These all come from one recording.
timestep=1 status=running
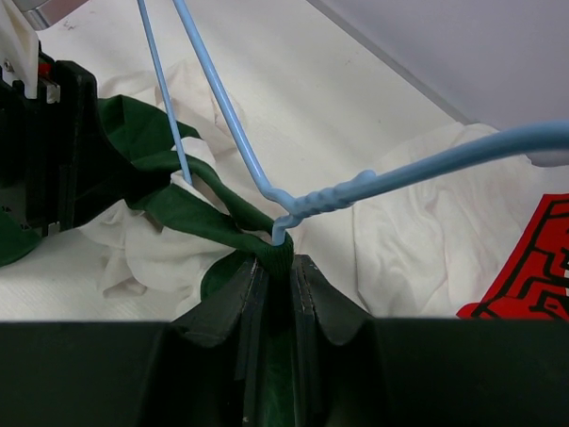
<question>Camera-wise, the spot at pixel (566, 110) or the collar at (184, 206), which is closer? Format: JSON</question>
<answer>{"answer": "collar at (184, 206)"}</answer>
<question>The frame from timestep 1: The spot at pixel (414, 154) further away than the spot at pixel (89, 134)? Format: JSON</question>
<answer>{"answer": true}</answer>
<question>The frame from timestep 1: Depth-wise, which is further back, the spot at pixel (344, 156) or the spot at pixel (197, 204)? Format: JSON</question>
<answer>{"answer": "spot at pixel (344, 156)"}</answer>
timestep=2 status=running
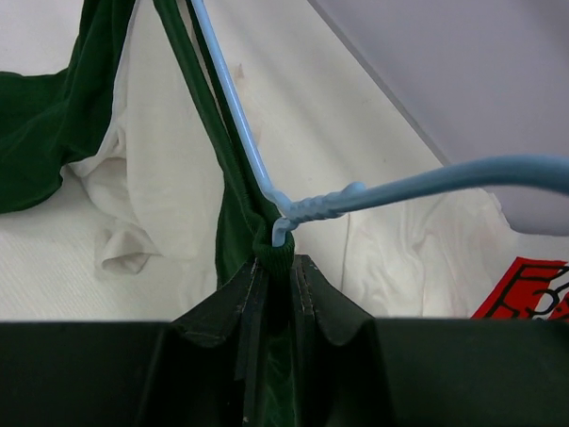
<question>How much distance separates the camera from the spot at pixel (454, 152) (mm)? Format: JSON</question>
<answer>{"answer_mm": 609}</answer>
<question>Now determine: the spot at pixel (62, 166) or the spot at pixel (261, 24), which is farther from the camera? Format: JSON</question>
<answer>{"answer": "spot at pixel (261, 24)"}</answer>
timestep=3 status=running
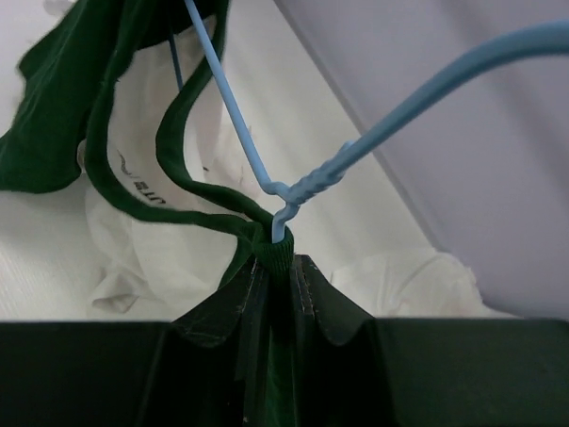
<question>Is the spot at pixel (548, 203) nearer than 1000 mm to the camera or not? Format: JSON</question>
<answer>{"answer": true}</answer>
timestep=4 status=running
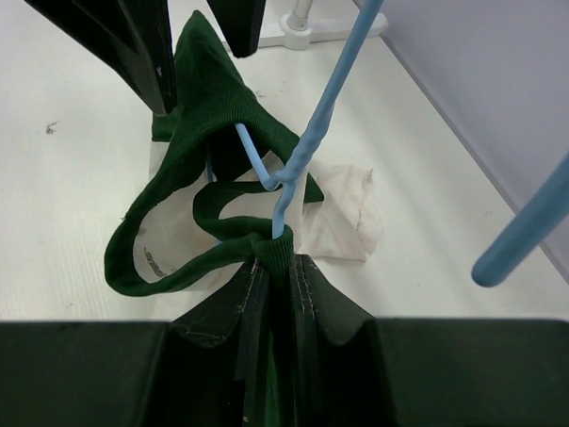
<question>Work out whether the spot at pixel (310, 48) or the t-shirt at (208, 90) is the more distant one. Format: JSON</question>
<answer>{"answer": "spot at pixel (310, 48)"}</answer>
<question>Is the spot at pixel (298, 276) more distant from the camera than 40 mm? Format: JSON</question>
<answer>{"answer": true}</answer>
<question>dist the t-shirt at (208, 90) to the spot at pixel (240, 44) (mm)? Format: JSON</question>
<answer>{"answer_mm": 51}</answer>
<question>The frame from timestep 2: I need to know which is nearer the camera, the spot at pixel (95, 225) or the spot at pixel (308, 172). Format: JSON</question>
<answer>{"answer": "spot at pixel (95, 225)"}</answer>
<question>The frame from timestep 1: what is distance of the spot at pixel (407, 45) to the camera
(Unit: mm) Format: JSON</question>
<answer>{"answer_mm": 549}</answer>
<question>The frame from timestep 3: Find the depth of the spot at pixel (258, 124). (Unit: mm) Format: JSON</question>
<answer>{"answer_mm": 571}</answer>
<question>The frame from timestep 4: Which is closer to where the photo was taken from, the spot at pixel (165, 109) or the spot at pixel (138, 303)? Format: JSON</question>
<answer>{"answer": "spot at pixel (165, 109)"}</answer>
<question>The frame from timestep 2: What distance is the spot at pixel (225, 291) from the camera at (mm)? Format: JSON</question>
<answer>{"answer_mm": 99}</answer>
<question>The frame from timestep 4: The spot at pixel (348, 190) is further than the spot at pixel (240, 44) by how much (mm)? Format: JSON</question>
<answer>{"answer_mm": 272}</answer>
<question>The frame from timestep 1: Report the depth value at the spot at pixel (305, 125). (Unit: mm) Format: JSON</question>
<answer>{"answer_mm": 488}</answer>
